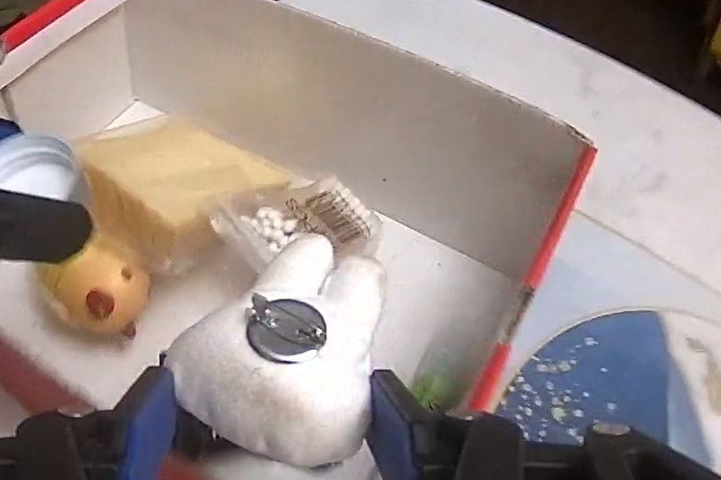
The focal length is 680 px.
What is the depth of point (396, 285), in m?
0.362
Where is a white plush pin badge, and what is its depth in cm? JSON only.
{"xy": [274, 369], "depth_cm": 13.6}
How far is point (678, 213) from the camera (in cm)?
40.6
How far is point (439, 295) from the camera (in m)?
0.358
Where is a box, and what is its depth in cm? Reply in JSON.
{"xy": [471, 180], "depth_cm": 33.9}
